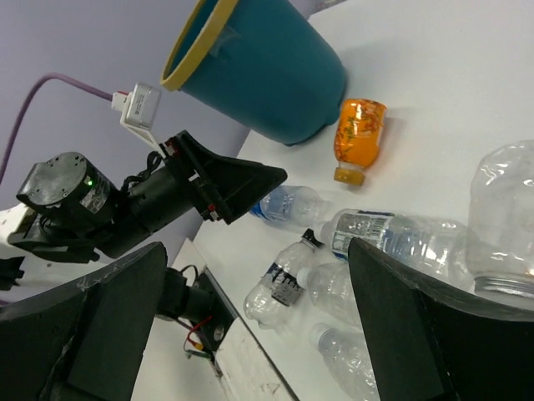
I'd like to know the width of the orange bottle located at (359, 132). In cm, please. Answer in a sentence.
From the image, the width of the orange bottle located at (359, 132) is estimated at 6.3 cm.
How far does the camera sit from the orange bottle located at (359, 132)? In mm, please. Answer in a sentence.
From where the picture was taken, the orange bottle located at (359, 132) is about 447 mm away.
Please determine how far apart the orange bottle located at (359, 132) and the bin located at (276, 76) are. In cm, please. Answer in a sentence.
The Euclidean distance from the orange bottle located at (359, 132) to the bin located at (276, 76) measures 16.0 cm.
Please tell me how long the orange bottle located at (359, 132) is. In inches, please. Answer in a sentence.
A ruler laid along the orange bottle located at (359, 132) would read about 4.6 in.
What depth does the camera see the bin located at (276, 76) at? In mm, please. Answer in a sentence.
Measured from the camera, the bin located at (276, 76) is 507 mm away.
